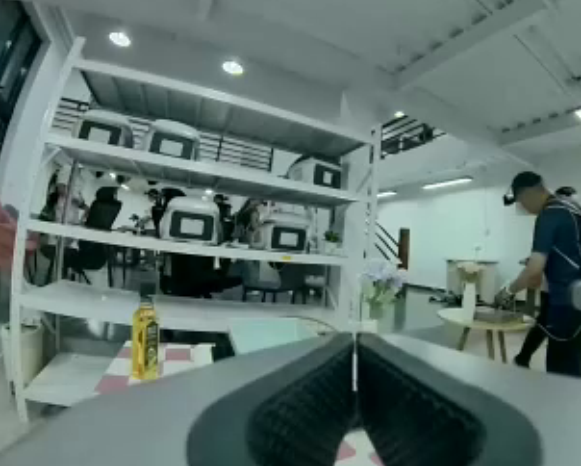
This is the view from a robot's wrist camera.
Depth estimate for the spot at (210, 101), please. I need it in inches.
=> The spot at (210, 101) sits about 62.0 inches away.
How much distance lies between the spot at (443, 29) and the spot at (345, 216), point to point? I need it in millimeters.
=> I'd say 1750 millimeters.
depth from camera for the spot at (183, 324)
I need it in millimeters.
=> Estimated at 1489 millimeters.
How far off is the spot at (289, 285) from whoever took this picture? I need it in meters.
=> The depth is 2.292 meters.
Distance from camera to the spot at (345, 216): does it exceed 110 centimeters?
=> yes
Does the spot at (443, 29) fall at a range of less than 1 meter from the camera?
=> no
